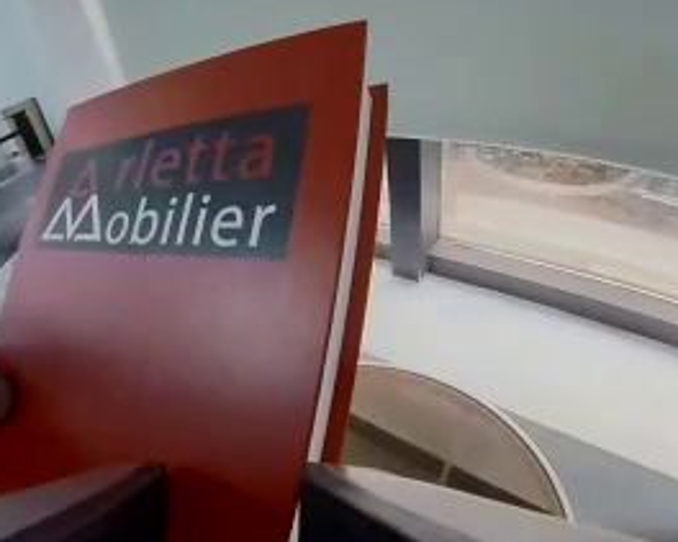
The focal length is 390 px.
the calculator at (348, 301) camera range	can't see any calculator
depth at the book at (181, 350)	106 mm
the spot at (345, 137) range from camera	116 mm
